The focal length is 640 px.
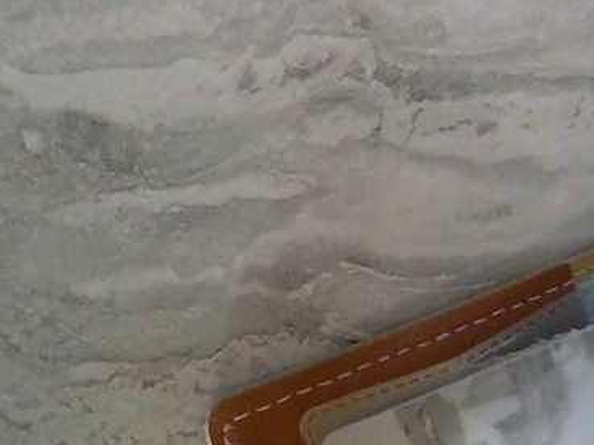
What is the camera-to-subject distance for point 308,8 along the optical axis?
0.08 m

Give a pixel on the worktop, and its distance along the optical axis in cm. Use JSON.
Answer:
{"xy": [91, 136], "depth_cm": 8.0}

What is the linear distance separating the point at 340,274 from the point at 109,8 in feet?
0.15

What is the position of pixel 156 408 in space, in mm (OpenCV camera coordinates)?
(-19, 26, 86)

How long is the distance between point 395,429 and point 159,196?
4.5cm

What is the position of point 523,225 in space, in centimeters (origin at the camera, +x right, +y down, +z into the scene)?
(3.4, 0.1, 9.5)

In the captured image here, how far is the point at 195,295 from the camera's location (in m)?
0.09

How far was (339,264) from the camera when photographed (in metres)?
0.09

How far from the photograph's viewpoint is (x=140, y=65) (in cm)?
8.0

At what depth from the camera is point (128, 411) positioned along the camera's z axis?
85mm

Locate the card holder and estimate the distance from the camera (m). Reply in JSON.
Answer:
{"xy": [413, 355], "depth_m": 0.090}

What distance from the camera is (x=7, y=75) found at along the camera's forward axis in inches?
3.02

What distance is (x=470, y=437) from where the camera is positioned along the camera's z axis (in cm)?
8.7

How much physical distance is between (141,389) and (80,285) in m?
0.02

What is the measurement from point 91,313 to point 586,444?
0.07m

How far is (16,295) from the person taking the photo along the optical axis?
80 mm
